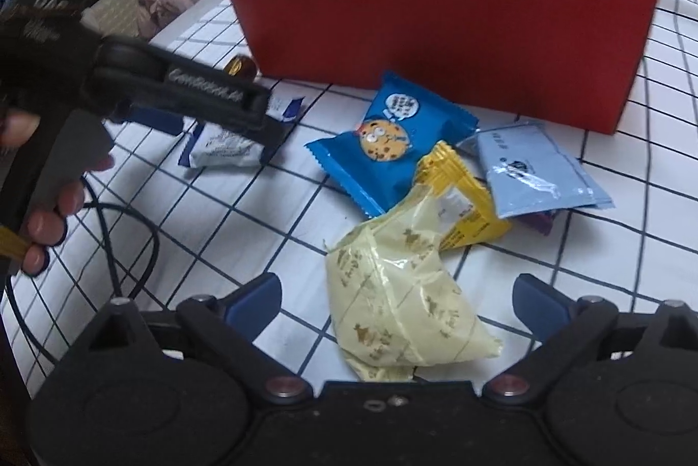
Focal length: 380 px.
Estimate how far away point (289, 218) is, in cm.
21.4
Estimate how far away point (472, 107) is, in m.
0.25
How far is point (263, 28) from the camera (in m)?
0.25
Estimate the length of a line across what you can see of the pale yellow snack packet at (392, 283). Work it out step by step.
Actual size ≈ 6.4 cm
Endpoints: (364, 222), (430, 365)
Apparent size = √((430 - 364)² + (365 - 222)²) = 157 px
